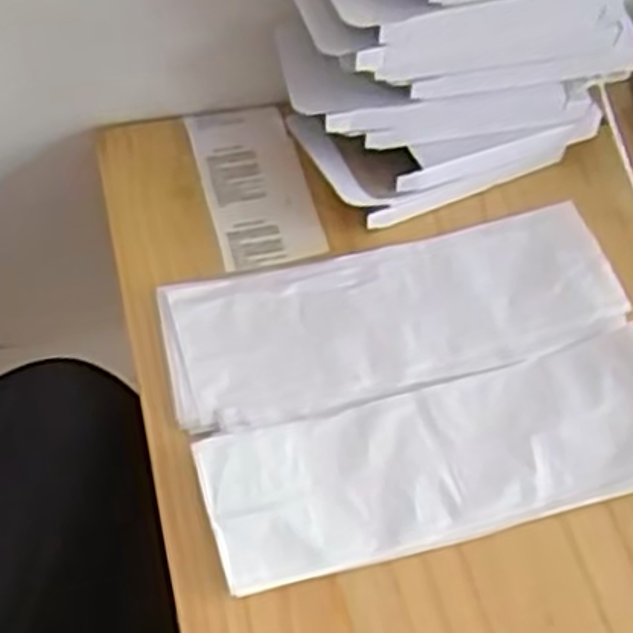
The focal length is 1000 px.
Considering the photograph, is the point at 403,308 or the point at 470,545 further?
the point at 403,308

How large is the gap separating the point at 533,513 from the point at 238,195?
247mm

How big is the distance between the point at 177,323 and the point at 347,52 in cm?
16.5

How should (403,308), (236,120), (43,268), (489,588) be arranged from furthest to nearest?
(43,268) → (236,120) → (403,308) → (489,588)

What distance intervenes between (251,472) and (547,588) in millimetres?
150

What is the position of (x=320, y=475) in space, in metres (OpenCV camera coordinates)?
(0.002, 0.078, 0.487)

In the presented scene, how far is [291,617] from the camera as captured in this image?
1.479 feet

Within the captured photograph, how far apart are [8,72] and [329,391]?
10.05 inches

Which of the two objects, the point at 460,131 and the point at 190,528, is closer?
the point at 190,528

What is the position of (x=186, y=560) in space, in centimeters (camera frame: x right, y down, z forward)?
(-6.0, 11.4, 46.5)

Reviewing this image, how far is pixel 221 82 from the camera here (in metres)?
0.59

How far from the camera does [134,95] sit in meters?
0.59

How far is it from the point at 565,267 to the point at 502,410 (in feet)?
0.33

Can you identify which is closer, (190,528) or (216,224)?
(190,528)

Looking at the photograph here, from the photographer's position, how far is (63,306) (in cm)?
72.7

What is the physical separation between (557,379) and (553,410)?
19 mm

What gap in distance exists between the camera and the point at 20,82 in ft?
1.88

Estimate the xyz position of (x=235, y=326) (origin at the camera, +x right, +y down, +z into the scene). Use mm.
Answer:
(-43, 5, 534)

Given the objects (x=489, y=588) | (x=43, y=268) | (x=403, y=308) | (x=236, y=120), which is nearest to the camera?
(x=489, y=588)

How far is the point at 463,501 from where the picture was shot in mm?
482

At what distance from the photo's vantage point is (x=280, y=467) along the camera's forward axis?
0.49 meters

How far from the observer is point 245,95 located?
23.84 inches

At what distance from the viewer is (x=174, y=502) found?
18.91 inches
